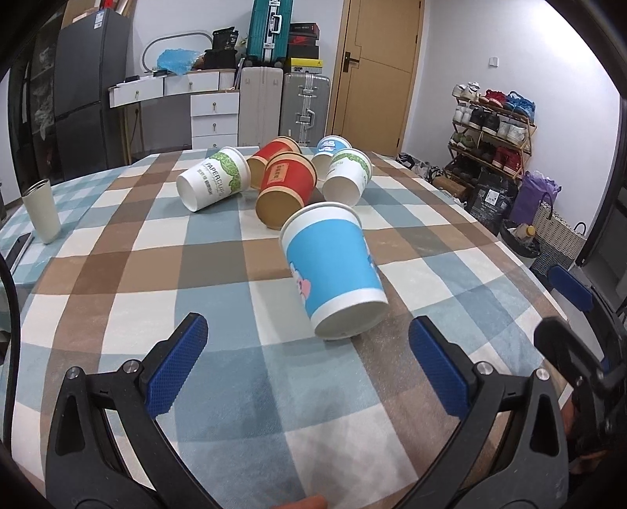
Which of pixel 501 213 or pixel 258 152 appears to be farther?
pixel 501 213

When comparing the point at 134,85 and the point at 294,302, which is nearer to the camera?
the point at 294,302

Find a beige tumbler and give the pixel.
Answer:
[41, 211]

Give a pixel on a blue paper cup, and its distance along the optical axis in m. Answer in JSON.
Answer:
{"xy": [332, 269], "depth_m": 0.149}

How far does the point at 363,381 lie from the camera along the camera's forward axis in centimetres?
14.2

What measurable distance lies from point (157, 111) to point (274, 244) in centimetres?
213.5

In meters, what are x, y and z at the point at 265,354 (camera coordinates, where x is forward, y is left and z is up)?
(0.153, 0.029, -0.075)

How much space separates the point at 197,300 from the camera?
18.0 centimetres

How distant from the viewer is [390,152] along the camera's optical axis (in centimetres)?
252.9

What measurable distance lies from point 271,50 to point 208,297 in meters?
1.80

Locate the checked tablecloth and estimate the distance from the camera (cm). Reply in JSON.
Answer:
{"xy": [220, 274], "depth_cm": 20.8}

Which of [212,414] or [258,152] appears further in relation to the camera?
[258,152]

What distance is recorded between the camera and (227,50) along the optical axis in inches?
46.85

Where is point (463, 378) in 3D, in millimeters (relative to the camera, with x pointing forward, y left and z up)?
(60, -53, -45)

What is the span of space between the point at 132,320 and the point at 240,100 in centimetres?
169.0

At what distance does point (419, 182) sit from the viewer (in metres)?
0.50

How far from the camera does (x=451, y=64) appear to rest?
155.4 cm

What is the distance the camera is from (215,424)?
0.11 meters

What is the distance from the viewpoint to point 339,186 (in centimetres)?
31.3

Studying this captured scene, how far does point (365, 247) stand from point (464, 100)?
206.2 centimetres
